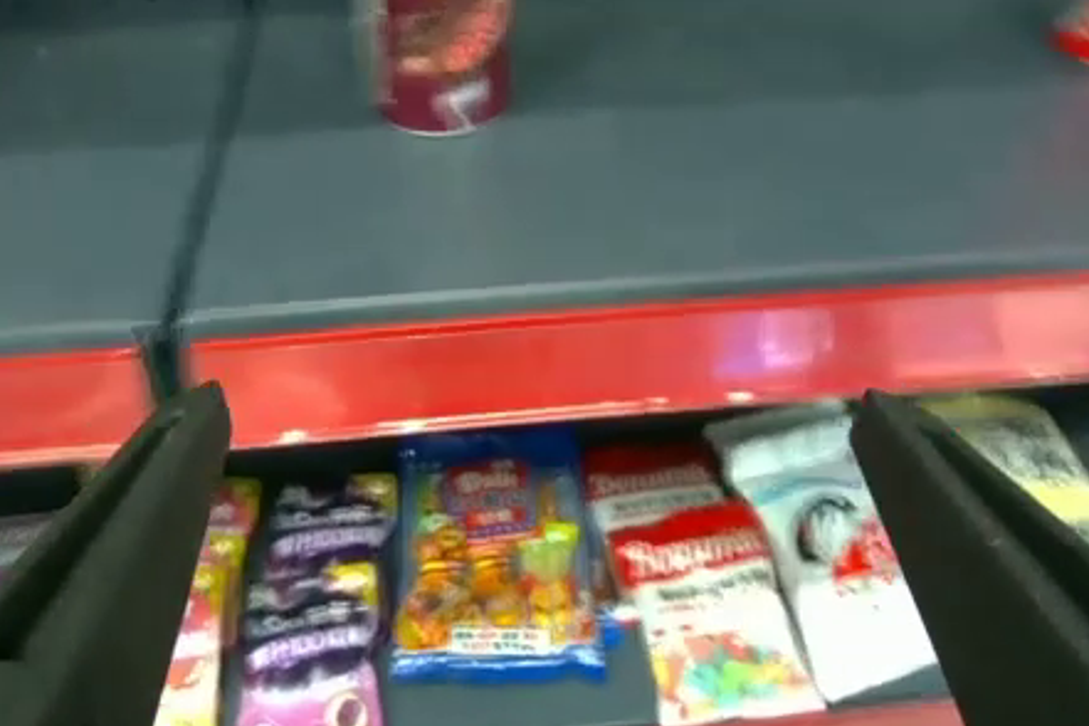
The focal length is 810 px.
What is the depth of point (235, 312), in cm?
27.9
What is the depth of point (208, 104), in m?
0.395
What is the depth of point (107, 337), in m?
0.278
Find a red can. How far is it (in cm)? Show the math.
Location: (467, 87)
Edges: (371, 64), (507, 64)
Span in the image = 507 - 371 = 136 px
Physical span ≈ 6.0 cm
Distance from the camera = focal length * physical span / span in the image = 810 * 6.0 / 136 = 35.7 cm
